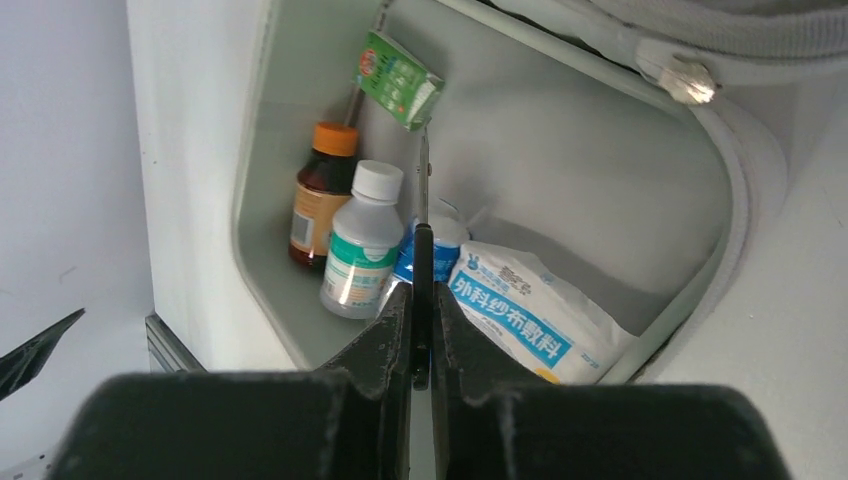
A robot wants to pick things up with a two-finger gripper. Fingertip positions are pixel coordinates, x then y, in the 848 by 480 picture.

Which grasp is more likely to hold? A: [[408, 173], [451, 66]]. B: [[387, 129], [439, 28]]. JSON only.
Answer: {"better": "B", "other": "blocked"}

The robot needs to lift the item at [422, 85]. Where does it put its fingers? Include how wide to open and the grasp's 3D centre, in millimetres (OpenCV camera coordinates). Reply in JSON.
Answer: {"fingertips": [[390, 120], [425, 35]], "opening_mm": 56, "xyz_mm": [-13, -98, 262]}

